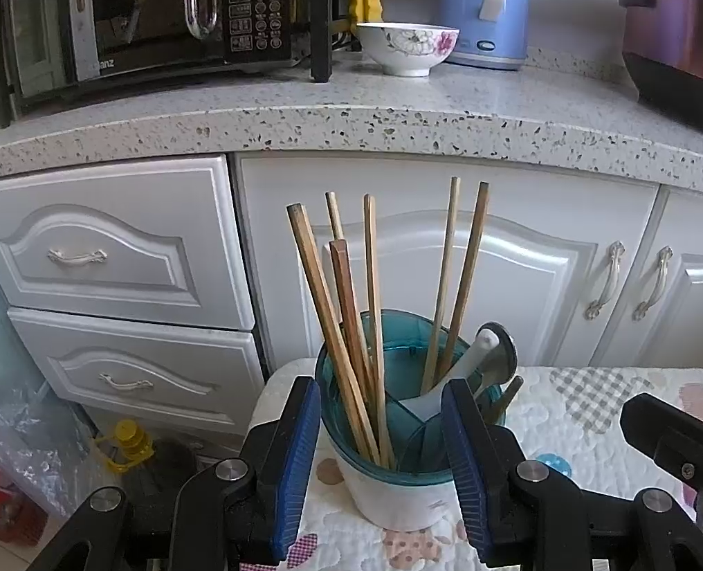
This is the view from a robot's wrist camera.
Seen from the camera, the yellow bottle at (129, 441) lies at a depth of 0.54 m.
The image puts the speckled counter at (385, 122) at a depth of 0.34 m.
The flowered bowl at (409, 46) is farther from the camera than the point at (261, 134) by 0.06 m.
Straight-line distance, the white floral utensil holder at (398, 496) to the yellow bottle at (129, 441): 0.49 m.
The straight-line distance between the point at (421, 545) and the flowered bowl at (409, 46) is 0.48 m.
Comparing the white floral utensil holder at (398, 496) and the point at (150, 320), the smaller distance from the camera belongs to the white floral utensil holder at (398, 496).
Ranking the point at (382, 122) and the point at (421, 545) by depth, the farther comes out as the point at (382, 122).
